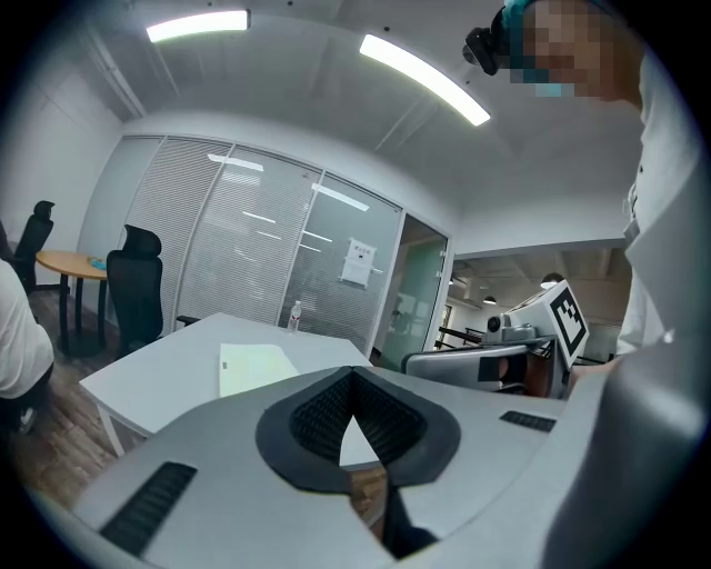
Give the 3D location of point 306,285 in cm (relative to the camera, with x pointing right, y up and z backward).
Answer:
(-48.0, 1.1, -165.0)

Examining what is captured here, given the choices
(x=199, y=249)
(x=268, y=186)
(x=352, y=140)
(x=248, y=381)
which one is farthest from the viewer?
(x=352, y=140)

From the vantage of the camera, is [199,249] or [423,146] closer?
[199,249]

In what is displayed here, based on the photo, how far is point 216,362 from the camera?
464 mm

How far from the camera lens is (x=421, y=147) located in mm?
1926

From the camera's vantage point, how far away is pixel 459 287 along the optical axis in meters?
3.56

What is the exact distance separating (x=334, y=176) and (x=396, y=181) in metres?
0.86

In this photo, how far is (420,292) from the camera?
2.48 m

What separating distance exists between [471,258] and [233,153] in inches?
133.58

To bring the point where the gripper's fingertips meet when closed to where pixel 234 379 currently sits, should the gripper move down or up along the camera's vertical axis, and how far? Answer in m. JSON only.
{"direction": "down", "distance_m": 0.198}

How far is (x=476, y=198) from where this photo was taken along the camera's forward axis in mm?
2225

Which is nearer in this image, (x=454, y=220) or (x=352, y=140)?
(x=352, y=140)

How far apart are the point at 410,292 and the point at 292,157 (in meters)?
2.46

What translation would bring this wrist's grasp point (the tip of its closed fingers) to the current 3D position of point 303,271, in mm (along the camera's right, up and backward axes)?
(-509, 199, -1529)

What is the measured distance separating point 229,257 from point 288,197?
847mm

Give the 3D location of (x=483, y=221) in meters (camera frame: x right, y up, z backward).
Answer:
(1.961, 0.973, -2.058)

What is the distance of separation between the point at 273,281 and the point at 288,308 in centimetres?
30.0

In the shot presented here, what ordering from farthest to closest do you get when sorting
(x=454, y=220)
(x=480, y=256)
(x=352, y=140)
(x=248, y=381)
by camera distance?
(x=454, y=220) > (x=480, y=256) > (x=352, y=140) > (x=248, y=381)

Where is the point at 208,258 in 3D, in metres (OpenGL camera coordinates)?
(-1.407, 0.270, -1.311)

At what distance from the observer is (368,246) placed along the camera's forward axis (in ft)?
6.12

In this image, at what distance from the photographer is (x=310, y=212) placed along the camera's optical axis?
1.64 meters

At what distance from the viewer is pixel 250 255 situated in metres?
1.46

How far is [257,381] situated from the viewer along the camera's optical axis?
38.8 cm

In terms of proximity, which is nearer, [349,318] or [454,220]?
[349,318]

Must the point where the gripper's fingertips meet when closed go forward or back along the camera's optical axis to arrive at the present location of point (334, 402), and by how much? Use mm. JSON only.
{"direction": "back", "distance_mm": 28}

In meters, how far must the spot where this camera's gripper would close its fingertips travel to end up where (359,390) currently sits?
0.02

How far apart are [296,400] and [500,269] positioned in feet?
11.39
